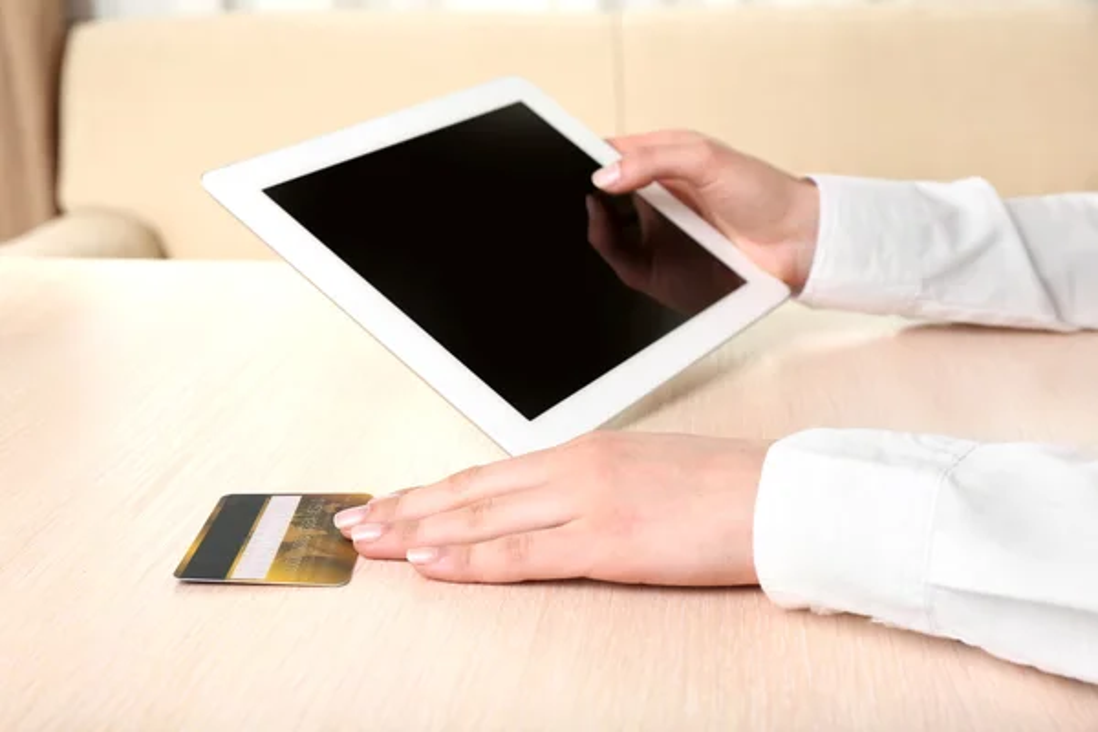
What's the range from the camera to the white shirt cuff at (x=851, y=522) (inches)? Return JSON.
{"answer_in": 30.5}
What's the range from the camera to the card on table at (x=273, y=542) (inches)? Return JSON.
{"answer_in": 32.8}
What's the range from the camera to the tablet at (x=500, y=260) (inches)? Return JSON.
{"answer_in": 38.3}
